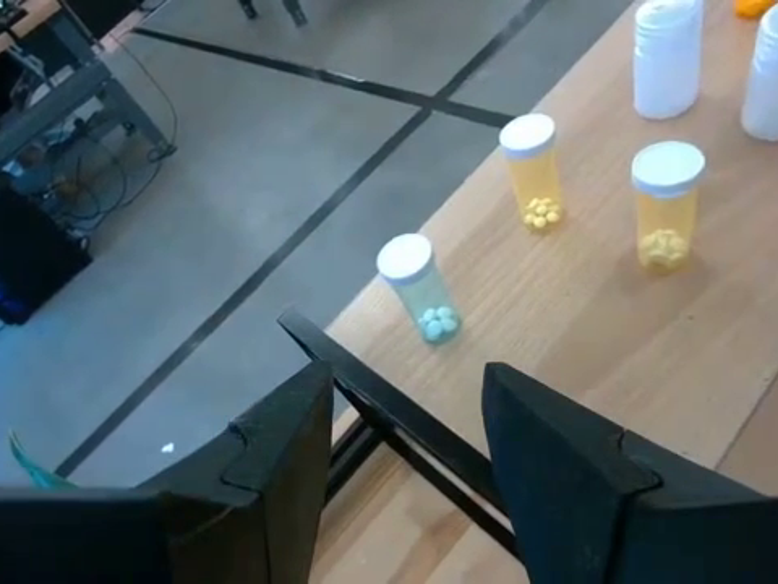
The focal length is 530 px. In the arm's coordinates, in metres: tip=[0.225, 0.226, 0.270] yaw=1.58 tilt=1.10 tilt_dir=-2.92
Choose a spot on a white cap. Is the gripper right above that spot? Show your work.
White cap: pixel (670, 161)
Going straight down, the gripper lands at: (529, 553)
Offset right in the image ≈ 0.092 m
Offset up in the image ≈ 0.124 m
Image right, in the arm's axes = (cos(yaw), sin(yaw)) = (cos(1.58), sin(1.58)) = (-0.009, 1.000)
Image up, in the arm's axes = (-sin(yaw), cos(yaw)) = (-1.000, -0.009)
Move = offset right × image right + offset up × image up = 0.092 × (-0.009, 1.000) + 0.124 × (-1.000, -0.009) = (-0.125, 0.091) m
New position = tip + move = (0.225, 0.226) + (-0.125, 0.091) = (0.100, 0.317) m
Distance to move = √((-0.125)² + 0.091²) = 0.155 m
Lined up (within 0.02 m)? 0.155 ≥ 0.02, so no
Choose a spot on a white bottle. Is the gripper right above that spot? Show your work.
White bottle: pixel (775, 91)
Going straight down, the gripper lands at: (529, 553)
Offset right in the image ≈ 0.161 m
Offset up in the image ≈ 0.184 m
Image right, in the arm's axes = (cos(yaw), sin(yaw)) = (cos(1.58), sin(1.58)) = (-0.009, 1.000)
Image up, in the arm's axes = (-sin(yaw), cos(yaw)) = (-1.000, -0.009)
Move = offset right × image right + offset up × image up = 0.161 × (-0.009, 1.000) + 0.184 × (-1.000, -0.009) = (-0.185, 0.159) m
New position = tip + move = (0.225, 0.226) + (-0.185, 0.159) = (0.040, 0.385) m
Distance to move = √((-0.185)² + 0.159²) = 0.244 m
Lined up (within 0.02 m)? 0.244 ≥ 0.02, so no
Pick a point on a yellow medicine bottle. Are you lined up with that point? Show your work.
Yellow medicine bottle: pixel (530, 132)
Going straight down, the gripper lands at: (529, 553)
Offset right in the image ≈ 0.046 m
Offset up in the image ≈ 0.171 m
Image right, in the arm's axes = (cos(yaw), sin(yaw)) = (cos(1.58), sin(1.58)) = (-0.009, 1.000)
Image up, in the arm's axes = (-sin(yaw), cos(yaw)) = (-1.000, -0.009)
Move = offset right × image right + offset up × image up = 0.046 × (-0.009, 1.000) + 0.171 × (-1.000, -0.009) = (-0.171, 0.044) m
New position = tip + move = (0.225, 0.226) + (-0.171, 0.044) = (0.054, 0.270) m
Distance to move = √((-0.171)² + 0.044²) = 0.177 m
Lined up (within 0.02 m)? 0.177 ≥ 0.02, so no
